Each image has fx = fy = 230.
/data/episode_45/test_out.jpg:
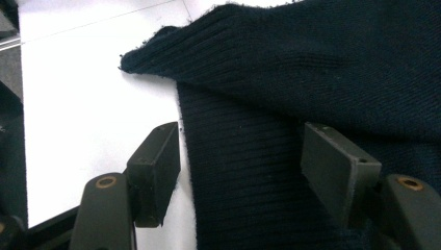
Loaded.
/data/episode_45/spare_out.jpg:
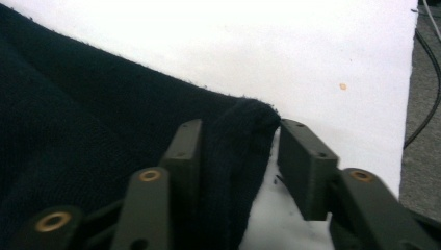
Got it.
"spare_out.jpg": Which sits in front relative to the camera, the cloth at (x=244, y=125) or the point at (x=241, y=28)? Of the cloth at (x=244, y=125) and the point at (x=241, y=28), the camera is closer to the cloth at (x=244, y=125).
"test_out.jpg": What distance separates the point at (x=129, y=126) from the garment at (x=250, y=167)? The actual distance between the point at (x=129, y=126) and the garment at (x=250, y=167) is close to 69 mm.
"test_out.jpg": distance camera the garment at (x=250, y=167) The garment at (x=250, y=167) lies at roughly 94 mm from the camera.
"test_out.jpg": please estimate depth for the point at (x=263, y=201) The z-distance from the camera to the point at (x=263, y=201) is 89 mm.
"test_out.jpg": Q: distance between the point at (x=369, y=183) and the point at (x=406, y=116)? A straight line from the point at (x=369, y=183) to the point at (x=406, y=116) would be 75 mm long.
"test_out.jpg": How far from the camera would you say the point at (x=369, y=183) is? Measured from the camera, the point at (x=369, y=183) is 66 mm away.
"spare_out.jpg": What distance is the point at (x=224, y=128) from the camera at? The camera sees the point at (x=224, y=128) at a depth of 95 mm.
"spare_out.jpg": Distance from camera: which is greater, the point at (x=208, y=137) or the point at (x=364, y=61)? Out of the point at (x=208, y=137) and the point at (x=364, y=61), the one further from the camera is the point at (x=364, y=61).
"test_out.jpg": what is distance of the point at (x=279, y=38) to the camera The point at (x=279, y=38) appears at a camera distance of 128 mm.
